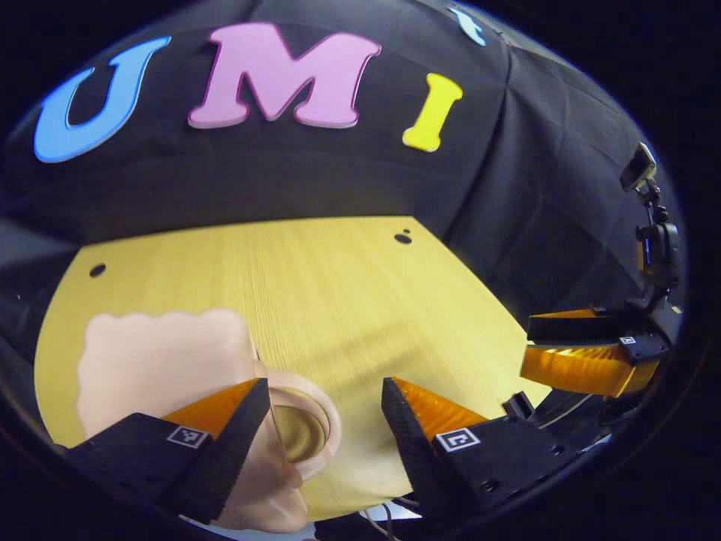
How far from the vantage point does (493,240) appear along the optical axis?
69.0 cm

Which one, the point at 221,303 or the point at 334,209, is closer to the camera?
the point at 221,303

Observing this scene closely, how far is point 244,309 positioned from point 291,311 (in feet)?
0.266

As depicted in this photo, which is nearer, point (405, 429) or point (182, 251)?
point (405, 429)

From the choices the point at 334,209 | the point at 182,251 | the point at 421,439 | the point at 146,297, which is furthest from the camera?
the point at 334,209

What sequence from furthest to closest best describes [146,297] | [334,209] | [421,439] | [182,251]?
[334,209]
[182,251]
[146,297]
[421,439]

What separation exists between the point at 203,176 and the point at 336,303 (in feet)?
1.352

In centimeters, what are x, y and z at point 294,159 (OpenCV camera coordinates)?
(-13.8, -28.1, 46.6)

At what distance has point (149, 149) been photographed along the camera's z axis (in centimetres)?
27.0

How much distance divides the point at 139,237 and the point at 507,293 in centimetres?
118.8

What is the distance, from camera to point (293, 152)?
0.451 metres

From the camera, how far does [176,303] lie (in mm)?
329

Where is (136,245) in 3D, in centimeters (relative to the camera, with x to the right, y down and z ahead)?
(-54.4, -7.6, 39.4)

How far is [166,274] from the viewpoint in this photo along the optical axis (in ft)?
1.202

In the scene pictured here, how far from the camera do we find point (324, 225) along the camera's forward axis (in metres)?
0.621

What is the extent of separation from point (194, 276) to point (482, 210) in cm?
79.6

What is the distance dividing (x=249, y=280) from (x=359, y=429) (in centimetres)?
34.7

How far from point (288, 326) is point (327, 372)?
108 mm

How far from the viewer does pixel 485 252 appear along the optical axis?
72.3 cm

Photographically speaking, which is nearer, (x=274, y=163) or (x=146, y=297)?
(x=146, y=297)

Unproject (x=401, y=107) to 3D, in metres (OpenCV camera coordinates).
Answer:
(0.116, -0.446, 0.449)

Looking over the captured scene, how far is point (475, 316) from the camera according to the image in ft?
1.635

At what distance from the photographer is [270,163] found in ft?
1.470
